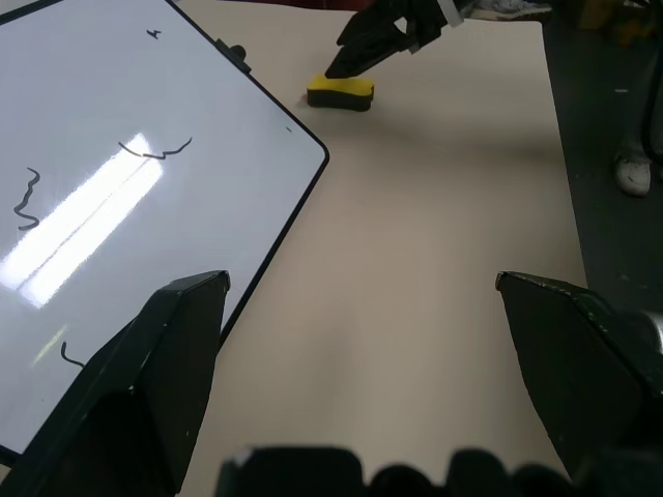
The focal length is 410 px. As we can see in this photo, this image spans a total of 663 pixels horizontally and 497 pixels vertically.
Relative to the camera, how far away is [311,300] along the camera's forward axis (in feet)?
0.841

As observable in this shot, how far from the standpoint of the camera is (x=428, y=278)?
271 mm

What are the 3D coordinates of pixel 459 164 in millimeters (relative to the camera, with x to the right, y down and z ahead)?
(110, -75, 353)

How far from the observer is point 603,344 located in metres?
0.065

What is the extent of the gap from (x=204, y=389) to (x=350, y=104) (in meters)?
0.367

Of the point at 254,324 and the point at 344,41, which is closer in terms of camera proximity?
the point at 254,324

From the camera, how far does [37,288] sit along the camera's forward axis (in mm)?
182

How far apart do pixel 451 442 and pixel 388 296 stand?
3.58 inches

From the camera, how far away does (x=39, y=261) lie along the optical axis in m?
0.187

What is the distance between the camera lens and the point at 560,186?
33.4 cm

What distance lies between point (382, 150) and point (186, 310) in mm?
314

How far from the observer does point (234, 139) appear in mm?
289

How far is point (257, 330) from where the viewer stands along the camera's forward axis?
24.0 centimetres

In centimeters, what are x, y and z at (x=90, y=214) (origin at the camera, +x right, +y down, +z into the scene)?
(-12.3, -1.9, 20.9)

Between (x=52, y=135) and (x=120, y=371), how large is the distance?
0.677 feet

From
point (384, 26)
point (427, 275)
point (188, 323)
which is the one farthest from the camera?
point (384, 26)

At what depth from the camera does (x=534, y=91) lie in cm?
43.9

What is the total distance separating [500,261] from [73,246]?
25.6 centimetres

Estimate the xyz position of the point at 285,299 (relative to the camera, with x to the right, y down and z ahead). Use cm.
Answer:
(-2.9, 3.0, 25.6)

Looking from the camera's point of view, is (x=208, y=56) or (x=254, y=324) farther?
(x=208, y=56)

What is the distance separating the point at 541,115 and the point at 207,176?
1.101 feet

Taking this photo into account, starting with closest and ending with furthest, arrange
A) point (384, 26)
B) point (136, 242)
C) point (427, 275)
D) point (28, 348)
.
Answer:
point (28, 348) < point (136, 242) < point (427, 275) < point (384, 26)
